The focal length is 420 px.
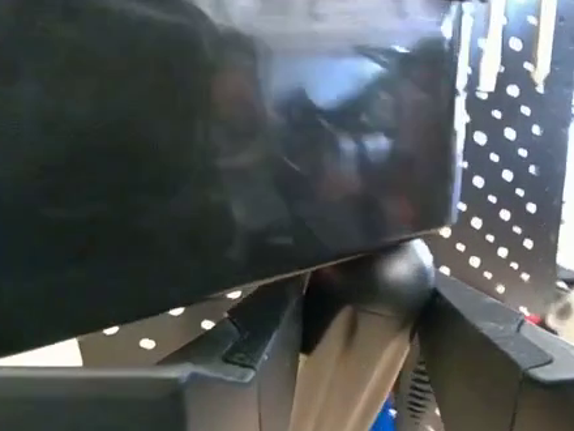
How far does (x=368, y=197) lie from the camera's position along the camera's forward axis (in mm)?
78

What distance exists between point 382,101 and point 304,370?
0.202ft

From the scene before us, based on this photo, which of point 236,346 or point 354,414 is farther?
point 354,414

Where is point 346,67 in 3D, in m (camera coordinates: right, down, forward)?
(0.010, -0.025, 0.070)

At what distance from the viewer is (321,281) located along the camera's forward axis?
0.291 feet

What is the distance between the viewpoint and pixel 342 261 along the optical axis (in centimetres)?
8.6

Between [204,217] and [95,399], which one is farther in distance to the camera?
[204,217]

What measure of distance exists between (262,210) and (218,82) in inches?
0.83

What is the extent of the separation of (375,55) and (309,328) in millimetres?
58

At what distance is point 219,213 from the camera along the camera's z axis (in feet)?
0.223

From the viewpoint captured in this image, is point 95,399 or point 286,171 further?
point 286,171

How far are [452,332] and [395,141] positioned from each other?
0.037m

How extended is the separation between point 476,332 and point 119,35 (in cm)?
7.0

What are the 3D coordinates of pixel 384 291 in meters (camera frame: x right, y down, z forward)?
(0.020, 0.015, 0.084)

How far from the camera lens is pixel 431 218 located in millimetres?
84

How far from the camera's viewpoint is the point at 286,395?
81 mm

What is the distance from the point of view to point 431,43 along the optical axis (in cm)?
7.4

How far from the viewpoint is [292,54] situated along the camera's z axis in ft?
0.218

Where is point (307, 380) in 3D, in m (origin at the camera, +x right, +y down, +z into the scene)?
(0.005, 0.038, 0.097)

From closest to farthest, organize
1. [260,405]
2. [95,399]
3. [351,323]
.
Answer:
[95,399], [260,405], [351,323]

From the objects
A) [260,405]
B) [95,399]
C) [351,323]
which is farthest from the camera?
[351,323]

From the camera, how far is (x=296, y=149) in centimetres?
7.0

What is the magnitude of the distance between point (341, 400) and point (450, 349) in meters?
0.031
